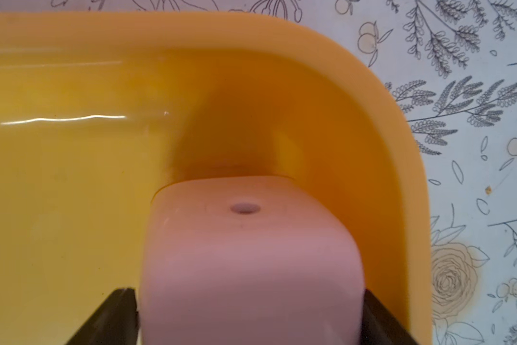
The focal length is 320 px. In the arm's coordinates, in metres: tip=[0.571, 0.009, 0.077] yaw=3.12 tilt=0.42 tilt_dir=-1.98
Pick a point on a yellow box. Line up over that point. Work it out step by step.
Yellow box: pixel (80, 28)
Spot straight below the gripper: (238, 312)
Error right in the image ≈ -0.038 m
Error up in the image ≈ 0.071 m
Image right, in the arm's axes = (cos(yaw), sin(yaw)) = (cos(3.12), sin(3.12)) = (-1.000, 0.022)
Image up, in the arm's axes = (-sin(yaw), cos(yaw)) = (-0.022, -1.000)
Move = error right × image right + error up × image up = -0.038 × (-1.000, 0.022) + 0.071 × (-0.022, -1.000) = (0.036, -0.072) m
New position = tip + move = (0.571, 0.009) + (0.036, -0.072) = (0.607, -0.063) m
Distance to move = √(0.036² + (-0.072)²) = 0.080 m
Lined up before moving (within 0.02 m)? 0.080 ≥ 0.02, so no
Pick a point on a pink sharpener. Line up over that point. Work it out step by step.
Pink sharpener: pixel (250, 244)
Spot straight below the gripper: (238, 312)
Error right in the image ≈ -0.001 m
Error up in the image ≈ 0.028 m
Image right, in the arm's axes = (cos(yaw), sin(yaw)) = (cos(3.12), sin(3.12)) = (-1.000, 0.022)
Image up, in the arm's axes = (-sin(yaw), cos(yaw)) = (-0.022, -1.000)
Move = error right × image right + error up × image up = -0.001 × (-1.000, 0.022) + 0.028 × (-0.022, -1.000) = (0.000, -0.028) m
New position = tip + move = (0.571, 0.009) + (0.000, -0.028) = (0.571, -0.019) m
Distance to move = √(0.000² + (-0.028)²) = 0.028 m
Lined up before moving (within 0.02 m)? 0.028 ≥ 0.02, so no
